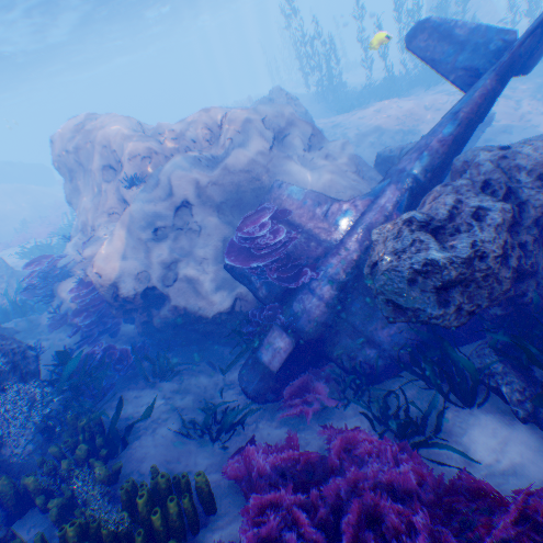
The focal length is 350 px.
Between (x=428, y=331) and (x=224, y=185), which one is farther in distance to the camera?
(x=224, y=185)

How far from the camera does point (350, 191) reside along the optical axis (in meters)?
8.89

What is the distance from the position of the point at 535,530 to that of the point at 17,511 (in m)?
6.59

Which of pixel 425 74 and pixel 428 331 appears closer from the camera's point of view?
pixel 428 331

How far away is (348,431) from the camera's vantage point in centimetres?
527

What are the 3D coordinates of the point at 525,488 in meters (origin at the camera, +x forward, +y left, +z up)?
(3.56, -2.46, -2.08)

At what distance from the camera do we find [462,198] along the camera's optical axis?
16.4 ft

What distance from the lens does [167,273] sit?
29.1 feet

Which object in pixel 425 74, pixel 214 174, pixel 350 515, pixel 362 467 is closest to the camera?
pixel 350 515

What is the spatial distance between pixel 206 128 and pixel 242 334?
672cm

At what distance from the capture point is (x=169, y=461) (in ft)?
19.8

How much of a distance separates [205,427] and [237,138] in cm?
704

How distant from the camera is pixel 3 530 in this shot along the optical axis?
4356mm

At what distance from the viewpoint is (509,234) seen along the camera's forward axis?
464 cm

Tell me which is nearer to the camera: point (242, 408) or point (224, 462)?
point (224, 462)

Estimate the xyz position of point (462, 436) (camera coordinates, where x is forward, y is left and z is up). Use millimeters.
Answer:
(5028, -2630, -2251)

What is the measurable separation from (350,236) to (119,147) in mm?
8815

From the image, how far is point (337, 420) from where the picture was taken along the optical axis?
644 centimetres

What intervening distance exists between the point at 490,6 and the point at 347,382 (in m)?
34.2

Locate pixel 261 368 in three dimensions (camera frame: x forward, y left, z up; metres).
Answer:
(7.45, 0.21, -1.99)

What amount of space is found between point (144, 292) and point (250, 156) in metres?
4.46

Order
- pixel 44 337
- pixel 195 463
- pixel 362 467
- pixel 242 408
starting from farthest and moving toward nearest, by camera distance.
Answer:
pixel 44 337 > pixel 242 408 > pixel 195 463 > pixel 362 467

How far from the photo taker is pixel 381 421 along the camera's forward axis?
575 centimetres
